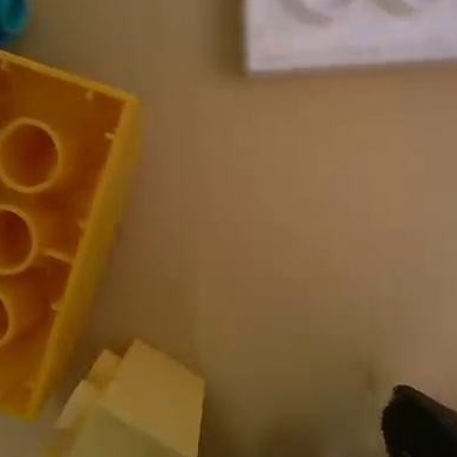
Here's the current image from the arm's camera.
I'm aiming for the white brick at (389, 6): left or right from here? right
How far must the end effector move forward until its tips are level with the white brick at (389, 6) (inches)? 1.0
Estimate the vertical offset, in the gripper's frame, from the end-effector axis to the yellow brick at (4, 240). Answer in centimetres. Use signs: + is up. 3.5
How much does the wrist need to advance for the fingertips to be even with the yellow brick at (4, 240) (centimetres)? 0.9
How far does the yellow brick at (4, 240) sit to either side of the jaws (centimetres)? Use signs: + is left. 3.2
